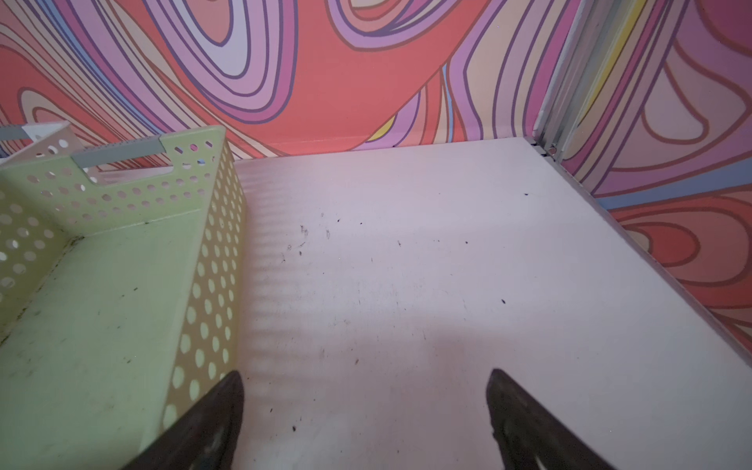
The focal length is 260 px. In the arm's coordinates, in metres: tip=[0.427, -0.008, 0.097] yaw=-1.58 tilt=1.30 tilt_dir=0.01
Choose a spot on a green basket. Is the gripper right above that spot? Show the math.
Green basket: pixel (121, 258)
Spot straight below the gripper: (368, 442)
Error right in the image ≈ -0.244 m
Error up in the image ≈ 0.149 m
Image right, in the arm's axes = (cos(yaw), sin(yaw)) = (cos(-1.58), sin(-1.58)) = (-0.009, -1.000)
Image up, in the arm's axes = (-sin(yaw), cos(yaw)) = (1.000, -0.009)
Move = error right × image right + error up × image up = -0.244 × (-0.009, -1.000) + 0.149 × (1.000, -0.009) = (0.151, 0.243) m
Goal = tip + move = (0.427, -0.008) + (0.151, 0.243) = (0.578, 0.235) m
Distance to move = √(0.151² + 0.243²) = 0.286 m
Lined up (within 0.02 m)? 0.286 ≥ 0.02, so no
